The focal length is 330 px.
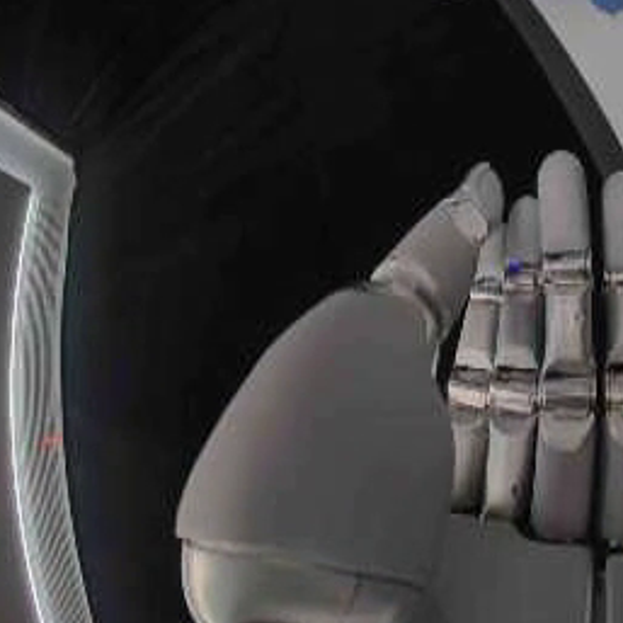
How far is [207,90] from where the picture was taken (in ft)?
3.657

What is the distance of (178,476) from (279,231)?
0.595m

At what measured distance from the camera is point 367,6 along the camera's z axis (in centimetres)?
82.1

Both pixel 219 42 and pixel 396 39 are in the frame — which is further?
pixel 219 42

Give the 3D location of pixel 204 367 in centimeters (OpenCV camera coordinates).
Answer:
(-28.3, 11.3, 86.5)

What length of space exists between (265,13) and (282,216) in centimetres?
74.2

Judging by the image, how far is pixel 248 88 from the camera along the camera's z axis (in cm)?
99.7

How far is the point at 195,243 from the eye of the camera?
96.4 centimetres

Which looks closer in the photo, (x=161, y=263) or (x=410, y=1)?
(x=410, y=1)

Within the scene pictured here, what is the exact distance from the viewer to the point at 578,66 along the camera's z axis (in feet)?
0.547

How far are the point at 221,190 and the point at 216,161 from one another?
3.99 inches

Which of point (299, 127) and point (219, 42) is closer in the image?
point (299, 127)

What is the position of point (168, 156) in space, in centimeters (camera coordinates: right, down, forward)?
(-54.1, -43.8, 114.2)

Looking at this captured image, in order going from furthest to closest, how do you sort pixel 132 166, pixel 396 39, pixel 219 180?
pixel 132 166
pixel 219 180
pixel 396 39

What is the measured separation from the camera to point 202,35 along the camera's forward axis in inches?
49.04

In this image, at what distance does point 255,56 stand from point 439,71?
65.5 centimetres

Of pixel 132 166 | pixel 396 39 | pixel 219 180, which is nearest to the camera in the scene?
pixel 396 39

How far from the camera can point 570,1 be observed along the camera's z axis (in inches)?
5.73

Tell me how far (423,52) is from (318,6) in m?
0.436

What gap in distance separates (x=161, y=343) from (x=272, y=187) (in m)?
0.488

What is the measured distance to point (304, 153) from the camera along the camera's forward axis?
32.51 inches

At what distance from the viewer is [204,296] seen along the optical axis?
0.905 metres

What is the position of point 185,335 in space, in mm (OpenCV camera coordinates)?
(-356, 51, 918)
